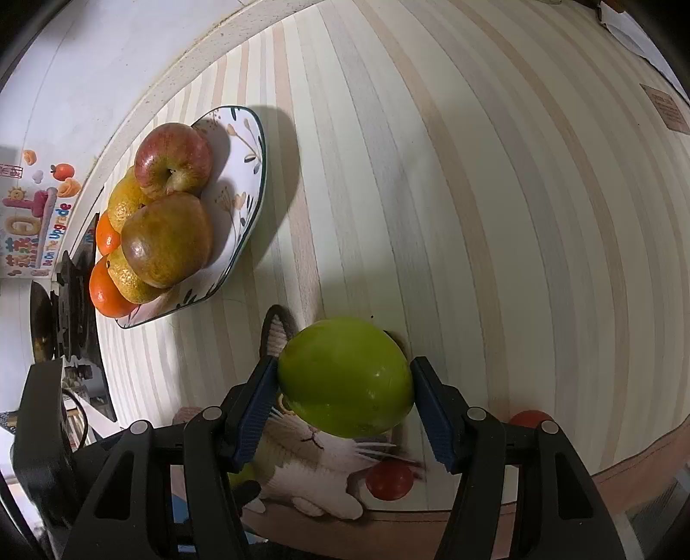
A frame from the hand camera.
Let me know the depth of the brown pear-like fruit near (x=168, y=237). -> 13.3 centimeters.
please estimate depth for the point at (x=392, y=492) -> 11.5 centimeters.
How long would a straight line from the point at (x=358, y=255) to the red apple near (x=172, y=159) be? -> 14.6 centimeters.
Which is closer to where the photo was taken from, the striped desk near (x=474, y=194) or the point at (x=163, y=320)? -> The striped desk near (x=474, y=194).
